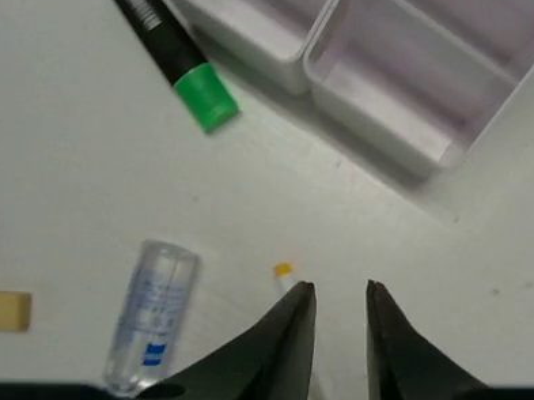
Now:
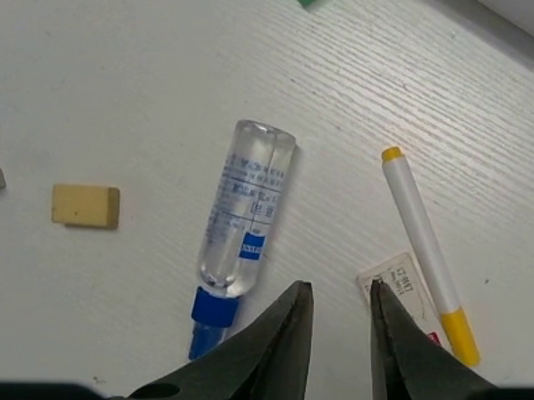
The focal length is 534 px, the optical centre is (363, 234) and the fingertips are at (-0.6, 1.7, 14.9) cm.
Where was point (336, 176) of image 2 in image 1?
[233, 285]
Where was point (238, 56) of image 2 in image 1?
[146, 175]
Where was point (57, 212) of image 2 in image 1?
out of view
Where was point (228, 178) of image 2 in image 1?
[133, 295]
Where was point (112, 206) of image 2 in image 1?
[23, 310]
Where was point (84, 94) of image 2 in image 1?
out of view
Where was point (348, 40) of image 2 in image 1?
[246, 166]
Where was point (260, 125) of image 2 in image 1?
[164, 245]
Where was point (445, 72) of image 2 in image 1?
[330, 197]
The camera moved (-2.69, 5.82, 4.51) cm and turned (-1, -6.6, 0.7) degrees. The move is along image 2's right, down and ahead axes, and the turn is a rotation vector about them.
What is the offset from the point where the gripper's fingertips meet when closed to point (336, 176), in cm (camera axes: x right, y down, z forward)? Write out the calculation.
Match in image 1: (233, 285)
Lens distortion: small
With the camera's turn undone = (233, 285) rotated by (1, 6.6, -0.7) degrees = (297, 276)
Disparity in y = 276 - 176 = 100 px
Pixels from centre = 276 - 234 = 42 px
Depth = (focal length × move down - pixels from centre × move ahead) / disparity = (534 × 5.82 - 42 × 4.51) / 100 = (3107.88 - 189.42) / 100 = 2918.46 / 100 = 29.2 cm
Right of the camera = (x - centre x) × depth / focal length = (336 - 363) × 29.2 / 534 = -1.5 cm
Down from the camera = (y - centre y) × depth / focal length = (176 - 234) × 29.2 / 534 = -3.2 cm
Offset = (right, down, depth) - fingertips = (-1.5, -3.2, 29.2) - (-0.6, 1.7, 14.9) = (-0.9, -4.9, 14.3) cm
Between the fingers? no
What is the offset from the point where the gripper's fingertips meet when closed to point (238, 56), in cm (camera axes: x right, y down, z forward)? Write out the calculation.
Match in image 1: (146, 175)
Lens distortion: small
With the camera's turn undone = (146, 175) rotated by (1, 6.6, -0.7) degrees = (214, 170)
Disparity in y = 170 - 56 = 114 px
Pixels from centre = 170 - 234 = -64 px
Depth = (focal length × move down - pixels from centre × move ahead) / disparity = (534 × 5.82 - (-64) × 4.51) / 114 = (3107.88 - (-288.64)) / 114 = 3396.52 / 114 = 29.8 cm
Right of the camera = (x - centre x) × depth / focal length = (238 - 363) × 29.8 / 534 = -7.0 cm
Down from the camera = (y - centre y) × depth / focal length = (56 - 234) × 29.8 / 534 = -9.9 cm
Offset = (right, down, depth) - fingertips = (-7.0, -9.9, 29.8) - (-0.6, 1.7, 14.9) = (-6.4, -11.6, 14.9) cm
Between the fingers? no
